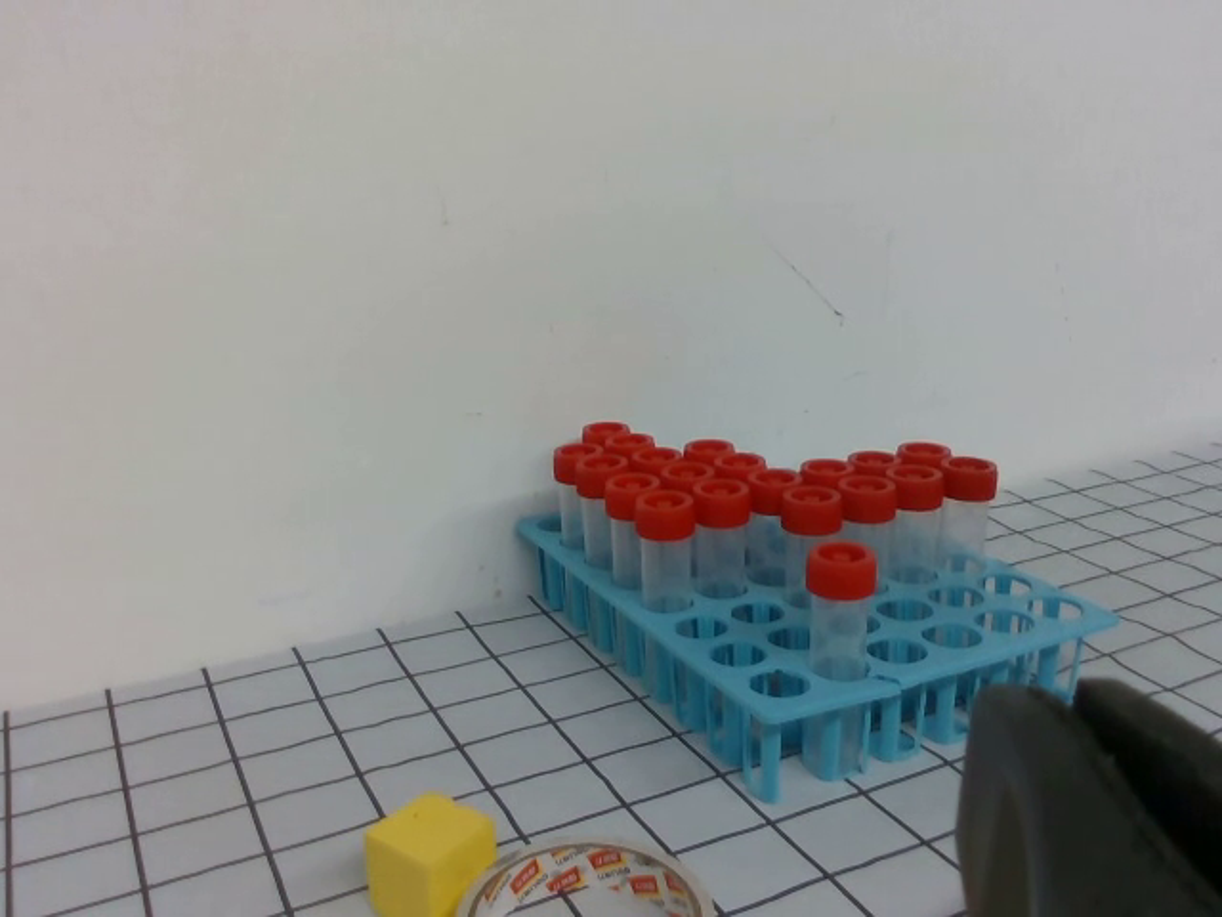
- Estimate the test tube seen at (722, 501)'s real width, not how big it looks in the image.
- 0.026 m
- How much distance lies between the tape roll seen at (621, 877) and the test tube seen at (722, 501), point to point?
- 0.194 m
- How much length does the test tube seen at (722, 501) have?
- 0.060 m
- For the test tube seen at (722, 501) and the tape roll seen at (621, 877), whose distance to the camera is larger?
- The test tube
